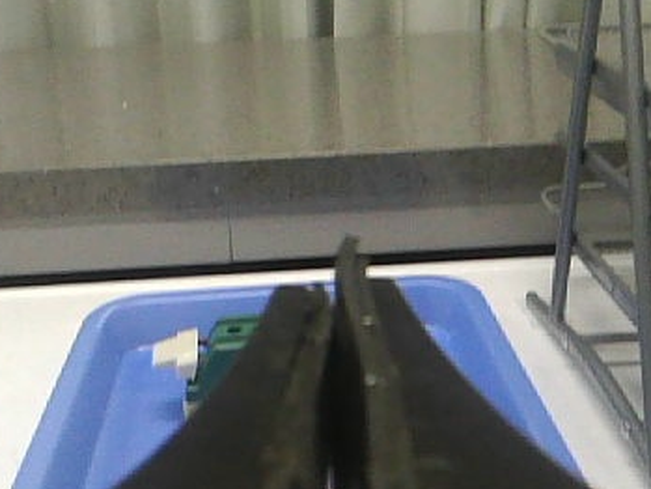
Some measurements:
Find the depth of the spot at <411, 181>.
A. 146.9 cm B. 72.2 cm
B

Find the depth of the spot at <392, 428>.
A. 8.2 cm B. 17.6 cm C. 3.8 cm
A

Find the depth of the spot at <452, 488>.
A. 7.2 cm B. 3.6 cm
A

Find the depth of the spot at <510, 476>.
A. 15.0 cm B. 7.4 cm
B

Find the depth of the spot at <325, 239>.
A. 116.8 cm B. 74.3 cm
B

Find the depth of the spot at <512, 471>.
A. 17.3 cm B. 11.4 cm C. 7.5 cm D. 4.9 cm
C

